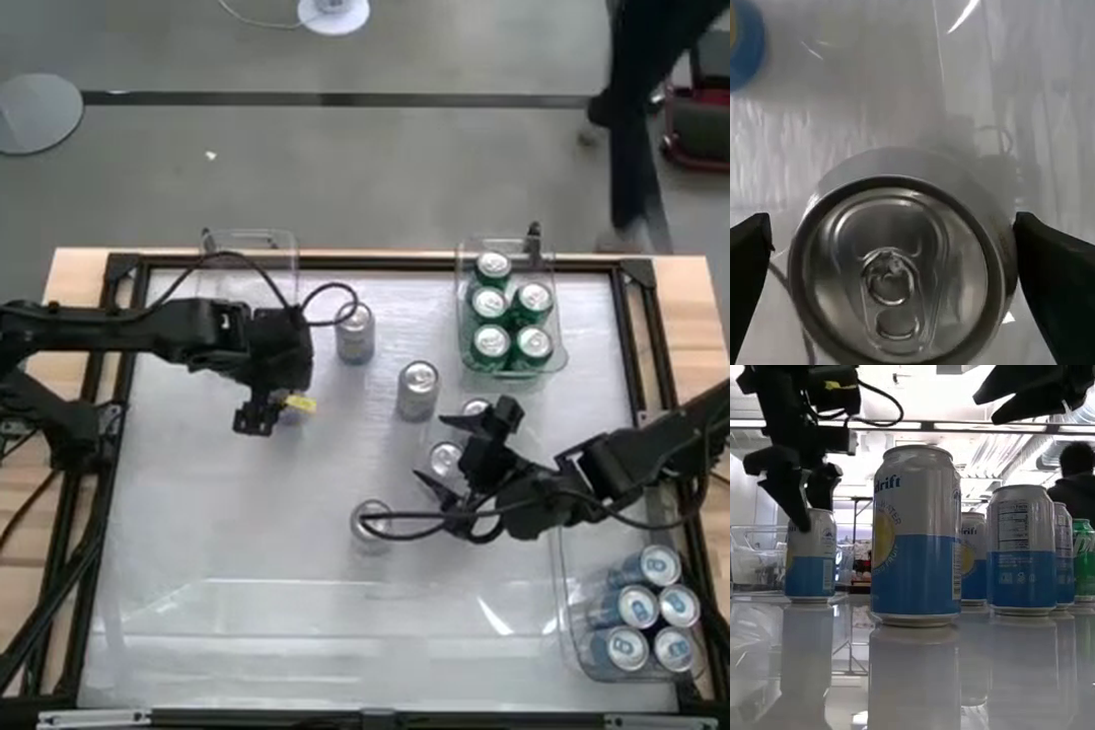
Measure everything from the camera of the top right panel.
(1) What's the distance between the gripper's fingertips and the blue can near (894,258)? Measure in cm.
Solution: 1.7cm
